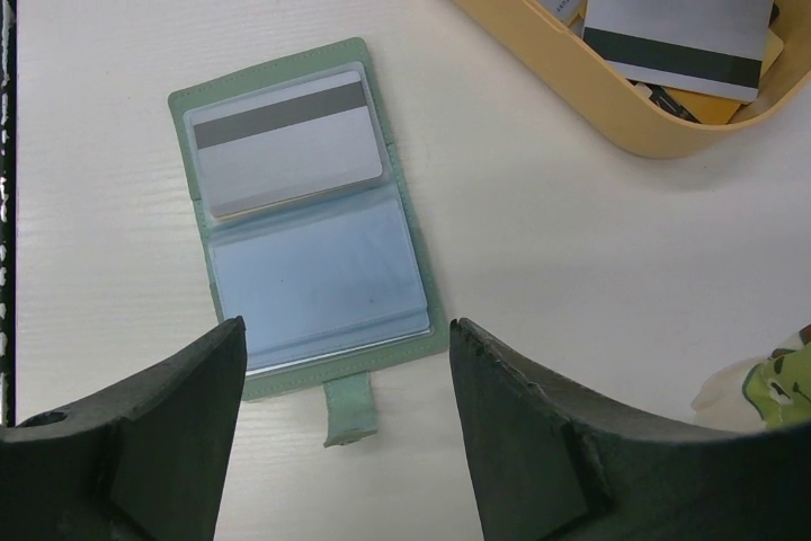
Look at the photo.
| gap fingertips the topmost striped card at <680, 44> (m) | 0.199 |
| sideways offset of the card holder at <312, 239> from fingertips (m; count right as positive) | -0.017 |
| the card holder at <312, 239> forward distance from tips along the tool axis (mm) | 76 |
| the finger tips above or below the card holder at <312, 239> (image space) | below |
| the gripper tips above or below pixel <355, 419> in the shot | above |
